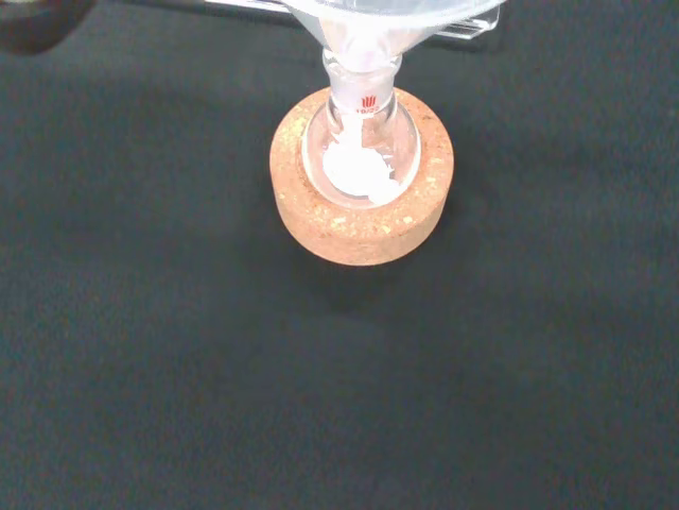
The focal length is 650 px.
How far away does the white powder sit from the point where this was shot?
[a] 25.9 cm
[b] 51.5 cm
a
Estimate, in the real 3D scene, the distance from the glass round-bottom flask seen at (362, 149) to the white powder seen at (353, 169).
1.1 cm
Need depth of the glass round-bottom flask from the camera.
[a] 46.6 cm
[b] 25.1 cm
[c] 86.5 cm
b
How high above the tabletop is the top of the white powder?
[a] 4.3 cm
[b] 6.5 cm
b
